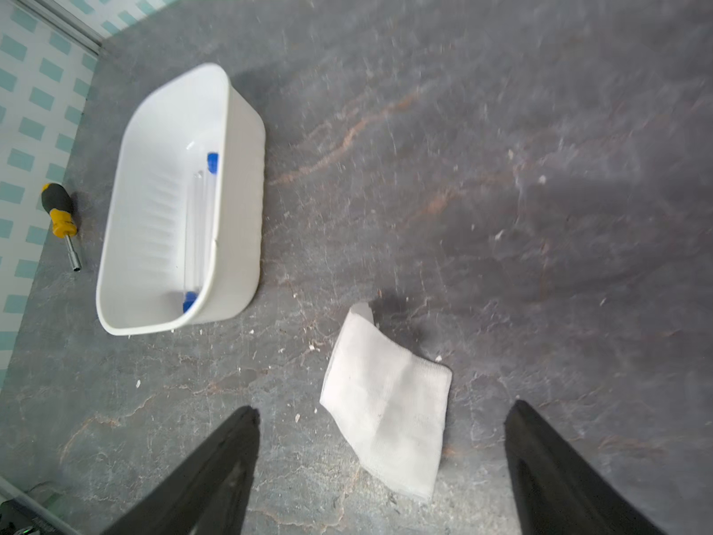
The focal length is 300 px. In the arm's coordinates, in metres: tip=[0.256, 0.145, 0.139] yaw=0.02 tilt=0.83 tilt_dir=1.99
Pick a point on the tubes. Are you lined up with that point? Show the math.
Tubes: pixel (199, 217)
Spot straight below the gripper: (452, 388)
Offset right in the picture ≈ -0.286 m
Offset up in the picture ≈ 0.167 m
Picture right, in the arm's axes = (cos(yaw), sin(yaw)) = (cos(0.02), sin(0.02)) = (1.000, 0.020)
Picture up, in the arm's axes = (-sin(yaw), cos(yaw)) = (-0.020, 1.000)
Move = offset right × picture right + offset up × picture up = -0.286 × (1.000, 0.020) + 0.167 × (-0.020, 1.000) = (-0.289, 0.161) m
New position = tip + move = (0.256, 0.145) + (-0.289, 0.161) = (-0.033, 0.306) m
Length of the move = √((-0.289)² + 0.161²) = 0.331 m
Lined up (within 0.02 m)? 0.331 ≥ 0.02, so no
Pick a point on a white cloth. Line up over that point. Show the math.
White cloth: pixel (391, 393)
Spot straight below the gripper: (452, 388)
Offset right in the picture ≈ -0.041 m
Offset up in the picture ≈ -0.004 m
Picture right, in the arm's axes = (cos(yaw), sin(yaw)) = (cos(0.02), sin(0.02)) = (1.000, 0.020)
Picture up, in the arm's axes = (-sin(yaw), cos(yaw)) = (-0.020, 1.000)
Move = offset right × picture right + offset up × picture up = -0.041 × (1.000, 0.020) + (-0.004) × (-0.020, 1.000) = (-0.041, -0.005) m
New position = tip + move = (0.256, 0.145) + (-0.041, -0.005) = (0.215, 0.140) m
Length of the move = √((-0.041)² + (-0.005)²) = 0.041 m
Already lined up (within 0.02 m)? 0.041 ≥ 0.02, so no
